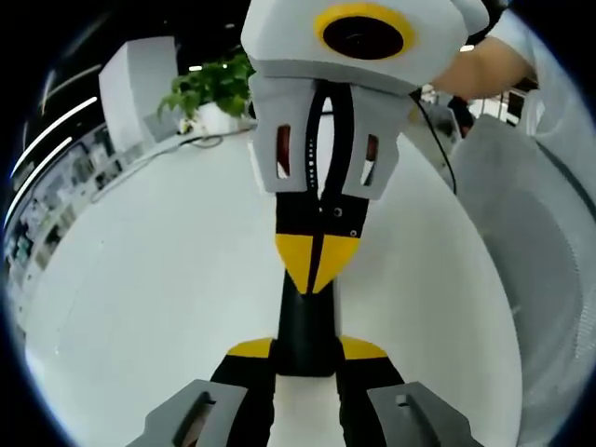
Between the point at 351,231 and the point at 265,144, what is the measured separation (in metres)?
0.065

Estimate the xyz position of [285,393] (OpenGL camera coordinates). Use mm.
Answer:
(-15, -102, -101)

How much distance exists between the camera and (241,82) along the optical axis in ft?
1.326

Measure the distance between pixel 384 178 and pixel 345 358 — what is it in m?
0.092

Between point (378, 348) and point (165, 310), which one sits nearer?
point (378, 348)

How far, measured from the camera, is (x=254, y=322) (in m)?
0.139

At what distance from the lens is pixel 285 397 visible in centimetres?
9.9

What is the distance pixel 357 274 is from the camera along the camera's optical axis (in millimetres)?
165

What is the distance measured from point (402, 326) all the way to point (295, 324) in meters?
0.081

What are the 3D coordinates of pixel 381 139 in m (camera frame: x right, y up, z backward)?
(0.038, 0.052, -0.089)

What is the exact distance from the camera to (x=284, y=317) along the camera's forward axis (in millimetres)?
129

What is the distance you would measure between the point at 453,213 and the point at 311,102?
0.241 meters

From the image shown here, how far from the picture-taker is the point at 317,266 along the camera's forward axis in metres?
0.123

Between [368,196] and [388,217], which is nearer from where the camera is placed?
[368,196]

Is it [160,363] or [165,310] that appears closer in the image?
[160,363]

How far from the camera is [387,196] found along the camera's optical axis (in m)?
0.245

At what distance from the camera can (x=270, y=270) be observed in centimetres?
17.3
